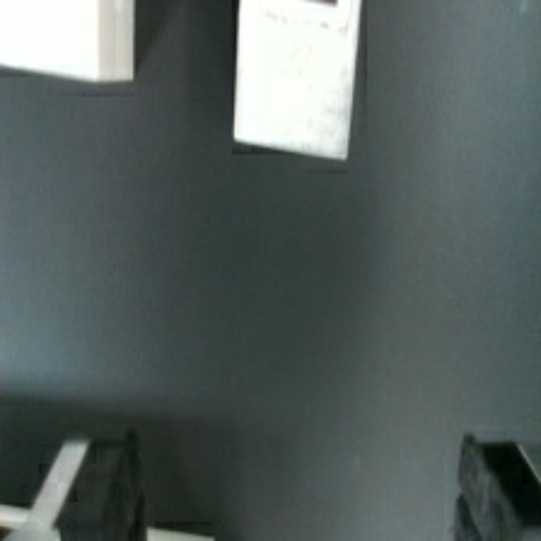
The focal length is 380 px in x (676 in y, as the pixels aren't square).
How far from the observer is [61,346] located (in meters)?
0.137

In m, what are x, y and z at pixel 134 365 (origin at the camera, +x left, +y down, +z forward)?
(0.051, 0.021, 0.140)

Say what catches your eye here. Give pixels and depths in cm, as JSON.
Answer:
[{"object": "big leg block", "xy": [298, 78], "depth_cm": 9.7}, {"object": "edge leg block", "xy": [61, 37], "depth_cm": 9.3}]

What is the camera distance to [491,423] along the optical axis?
0.499ft

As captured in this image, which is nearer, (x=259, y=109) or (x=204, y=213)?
(x=259, y=109)

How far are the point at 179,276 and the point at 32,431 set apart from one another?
0.065m

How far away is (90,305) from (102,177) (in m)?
0.027

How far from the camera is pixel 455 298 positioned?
14.3 centimetres

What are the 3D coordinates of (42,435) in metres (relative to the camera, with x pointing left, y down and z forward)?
(0.086, 0.035, 0.142)

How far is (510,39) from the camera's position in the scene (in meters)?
0.129

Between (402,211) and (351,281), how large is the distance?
23 mm

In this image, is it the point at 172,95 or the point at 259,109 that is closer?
the point at 259,109

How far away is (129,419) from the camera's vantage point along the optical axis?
14.3 centimetres

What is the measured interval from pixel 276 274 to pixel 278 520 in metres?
0.058

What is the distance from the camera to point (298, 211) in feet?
0.442

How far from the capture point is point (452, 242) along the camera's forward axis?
13.9cm

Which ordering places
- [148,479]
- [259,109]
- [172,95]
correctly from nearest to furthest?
1. [259,109]
2. [172,95]
3. [148,479]

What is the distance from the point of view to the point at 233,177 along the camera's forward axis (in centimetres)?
13.1
